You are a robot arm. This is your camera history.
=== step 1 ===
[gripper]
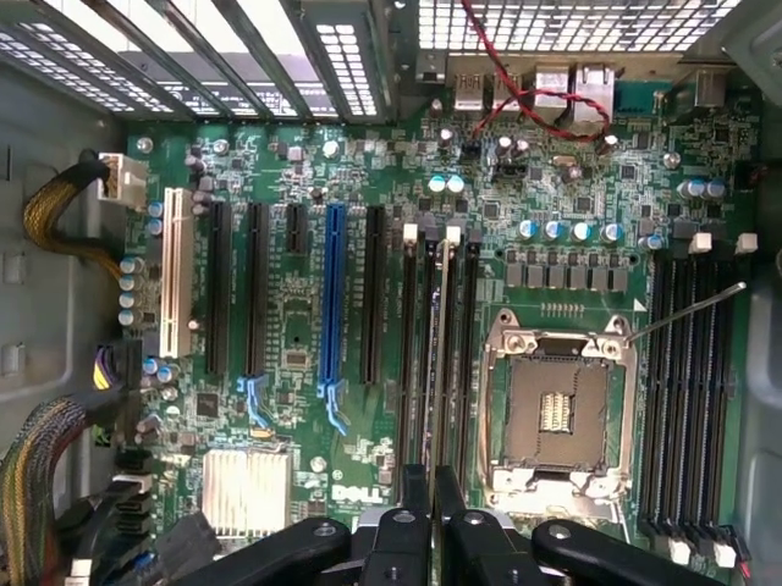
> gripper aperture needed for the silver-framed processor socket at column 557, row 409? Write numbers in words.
eight centimetres
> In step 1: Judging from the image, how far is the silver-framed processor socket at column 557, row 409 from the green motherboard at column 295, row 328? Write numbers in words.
fourteen centimetres
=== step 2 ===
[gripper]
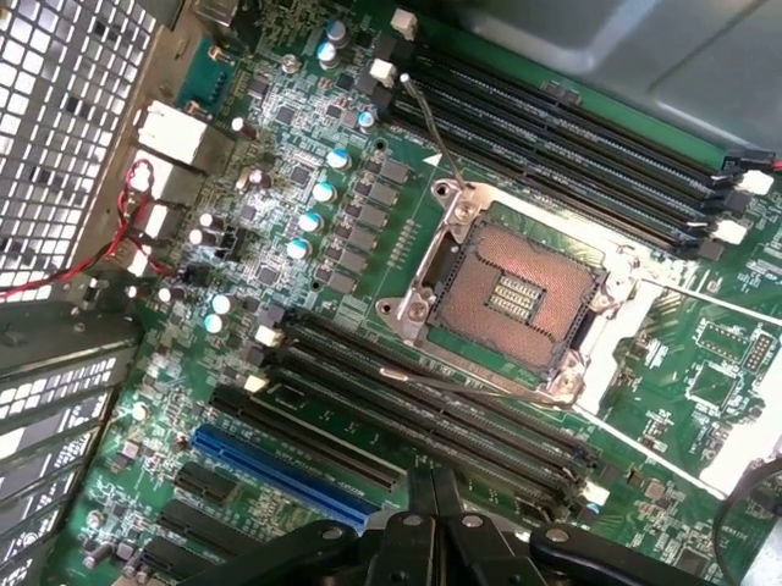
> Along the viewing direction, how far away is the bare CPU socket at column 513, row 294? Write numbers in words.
twenty-one centimetres
